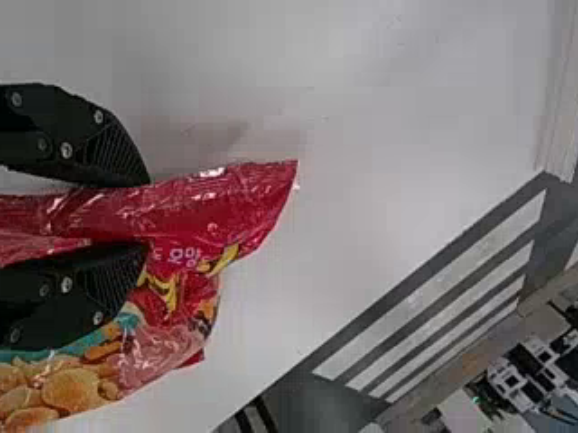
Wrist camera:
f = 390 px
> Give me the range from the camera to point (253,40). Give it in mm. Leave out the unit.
233
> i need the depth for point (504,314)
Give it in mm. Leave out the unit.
5589
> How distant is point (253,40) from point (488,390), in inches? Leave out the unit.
397.0
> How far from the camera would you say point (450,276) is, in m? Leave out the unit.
3.245
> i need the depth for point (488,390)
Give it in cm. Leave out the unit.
853.6
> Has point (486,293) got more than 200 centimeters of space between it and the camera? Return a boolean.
true
